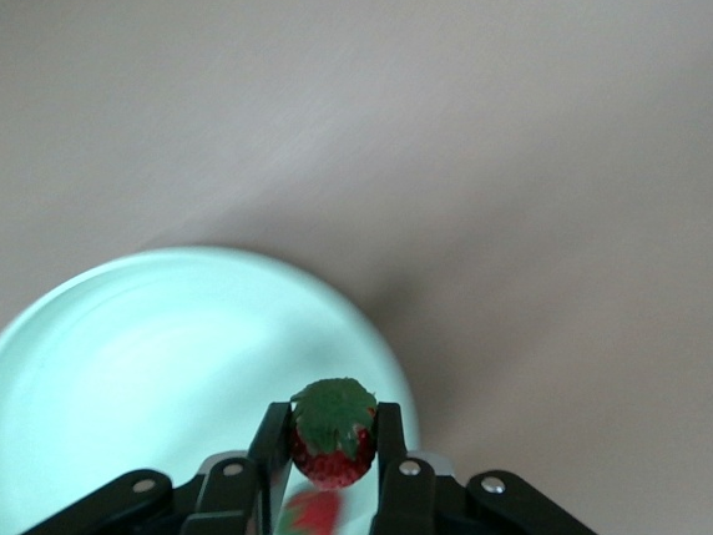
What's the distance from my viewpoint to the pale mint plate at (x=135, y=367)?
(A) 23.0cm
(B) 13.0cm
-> (A) 23.0cm
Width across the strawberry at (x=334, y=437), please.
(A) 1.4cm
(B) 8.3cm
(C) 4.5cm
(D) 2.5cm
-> (D) 2.5cm
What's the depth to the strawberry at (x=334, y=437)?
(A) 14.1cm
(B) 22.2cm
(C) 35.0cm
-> (A) 14.1cm
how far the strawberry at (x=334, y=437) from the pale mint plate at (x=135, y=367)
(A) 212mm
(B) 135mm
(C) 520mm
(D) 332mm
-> (B) 135mm
